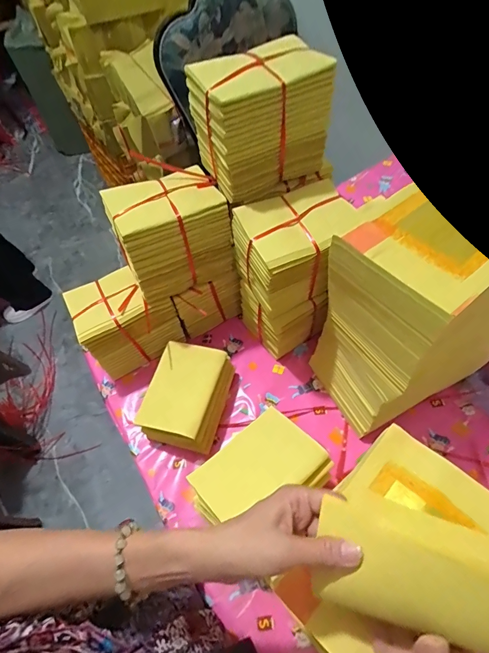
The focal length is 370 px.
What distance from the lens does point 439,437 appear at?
2.015ft

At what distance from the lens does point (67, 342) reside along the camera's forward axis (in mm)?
1642

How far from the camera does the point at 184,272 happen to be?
596 millimetres

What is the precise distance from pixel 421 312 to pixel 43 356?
1.635m

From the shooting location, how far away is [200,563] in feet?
0.957

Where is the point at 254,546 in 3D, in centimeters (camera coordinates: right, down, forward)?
(0.8, 16.4, 27.6)

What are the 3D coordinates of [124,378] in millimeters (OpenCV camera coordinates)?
(-231, 101, 709)

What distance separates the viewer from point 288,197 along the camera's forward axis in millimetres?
539

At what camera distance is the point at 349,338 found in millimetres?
552

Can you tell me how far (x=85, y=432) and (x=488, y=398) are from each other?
52.79 inches

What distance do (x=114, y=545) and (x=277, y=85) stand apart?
0.504 metres

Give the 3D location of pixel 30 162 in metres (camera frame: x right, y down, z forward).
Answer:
(-1.284, -0.983, 2.217)

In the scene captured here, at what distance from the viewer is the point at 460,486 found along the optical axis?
0.404 metres

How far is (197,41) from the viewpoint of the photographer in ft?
3.294

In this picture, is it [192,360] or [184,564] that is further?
[192,360]

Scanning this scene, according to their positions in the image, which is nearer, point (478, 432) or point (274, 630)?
point (274, 630)

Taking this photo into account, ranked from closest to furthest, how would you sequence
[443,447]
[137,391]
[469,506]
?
1. [469,506]
2. [443,447]
3. [137,391]

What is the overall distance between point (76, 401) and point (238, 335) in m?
1.045

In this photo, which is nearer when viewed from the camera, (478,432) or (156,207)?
(156,207)

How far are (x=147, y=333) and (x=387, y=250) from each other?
42.6 cm

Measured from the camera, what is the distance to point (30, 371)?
155.2cm

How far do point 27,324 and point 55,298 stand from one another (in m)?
0.170

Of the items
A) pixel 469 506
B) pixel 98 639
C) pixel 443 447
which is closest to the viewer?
pixel 98 639
